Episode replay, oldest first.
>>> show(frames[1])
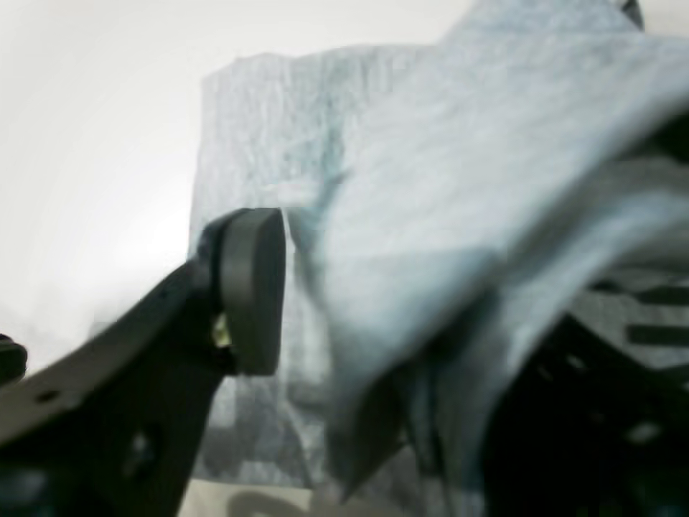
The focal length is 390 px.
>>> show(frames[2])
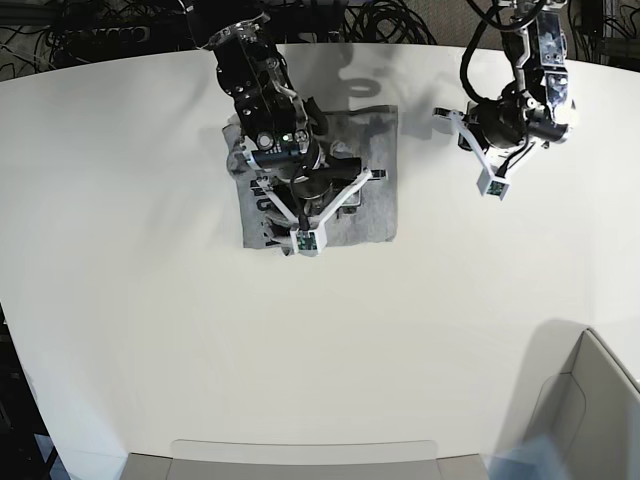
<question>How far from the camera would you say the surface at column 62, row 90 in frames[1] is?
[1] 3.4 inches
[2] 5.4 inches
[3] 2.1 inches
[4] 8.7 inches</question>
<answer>4</answer>
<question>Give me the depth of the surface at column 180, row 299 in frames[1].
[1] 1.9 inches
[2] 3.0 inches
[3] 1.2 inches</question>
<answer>2</answer>
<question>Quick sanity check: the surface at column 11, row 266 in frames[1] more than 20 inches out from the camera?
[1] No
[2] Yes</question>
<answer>1</answer>
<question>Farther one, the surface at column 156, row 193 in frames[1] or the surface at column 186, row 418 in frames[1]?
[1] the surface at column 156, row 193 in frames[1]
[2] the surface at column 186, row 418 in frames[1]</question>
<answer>1</answer>
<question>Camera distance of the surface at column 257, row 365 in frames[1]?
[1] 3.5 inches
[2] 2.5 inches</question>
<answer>1</answer>
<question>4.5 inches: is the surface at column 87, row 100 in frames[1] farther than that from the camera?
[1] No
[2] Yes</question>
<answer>2</answer>
